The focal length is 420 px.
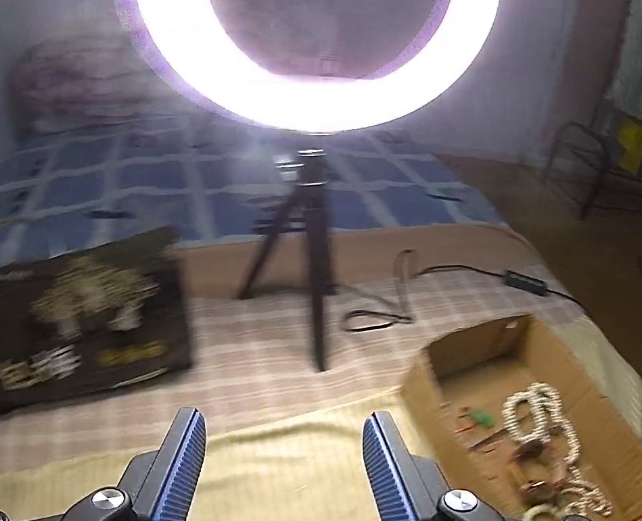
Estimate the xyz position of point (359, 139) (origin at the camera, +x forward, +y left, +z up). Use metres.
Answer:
(0.978, -0.096, 0.293)

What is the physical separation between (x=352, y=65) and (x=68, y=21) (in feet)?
2.759

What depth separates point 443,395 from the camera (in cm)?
37.3

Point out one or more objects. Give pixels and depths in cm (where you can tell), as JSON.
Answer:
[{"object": "ring light", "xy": [306, 2]}, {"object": "cardboard box", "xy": [617, 441], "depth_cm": 30.2}]

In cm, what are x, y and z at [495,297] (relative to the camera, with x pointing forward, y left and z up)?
(52.3, -23.4, -4.4)

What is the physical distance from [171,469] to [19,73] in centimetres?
103.9

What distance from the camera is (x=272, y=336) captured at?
0.417m

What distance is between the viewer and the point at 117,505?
64mm

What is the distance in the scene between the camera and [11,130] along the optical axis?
777 millimetres

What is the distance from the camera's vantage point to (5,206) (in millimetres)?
594

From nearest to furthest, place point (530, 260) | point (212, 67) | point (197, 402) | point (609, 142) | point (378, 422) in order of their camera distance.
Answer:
point (378, 422) < point (212, 67) < point (197, 402) < point (530, 260) < point (609, 142)

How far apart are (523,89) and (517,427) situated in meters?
1.997

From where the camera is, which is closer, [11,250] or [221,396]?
[221,396]

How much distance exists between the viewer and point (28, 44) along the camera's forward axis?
71.9cm

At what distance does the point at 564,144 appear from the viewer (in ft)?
5.784

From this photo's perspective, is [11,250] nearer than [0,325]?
No

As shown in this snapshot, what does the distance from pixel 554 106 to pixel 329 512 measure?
2331mm

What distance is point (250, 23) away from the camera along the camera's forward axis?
0.241m
